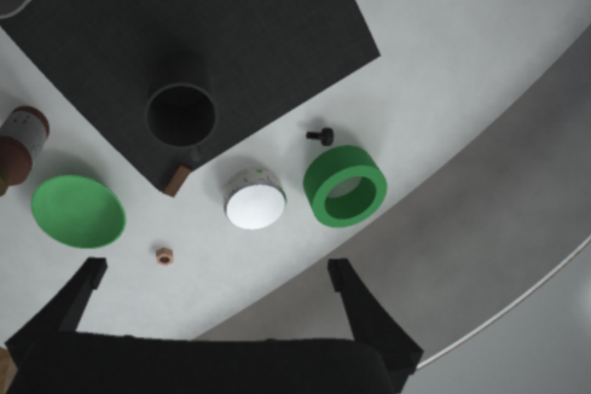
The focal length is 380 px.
> how far sideways is the bottle seen at [13, 150] from the tool tip
Left: 22.1 cm
> What's the distance between the gripper's fingertips and the block seen at [177, 179]?
About 33.9 cm
> How far in front of the end effector tip, along its axis, is the bottle seen at [13, 150]?
About 19.7 cm
> Measured only along the gripper's pointing direction, how far away from the fingertips is the surface at [346, 156]?
About 32.4 cm
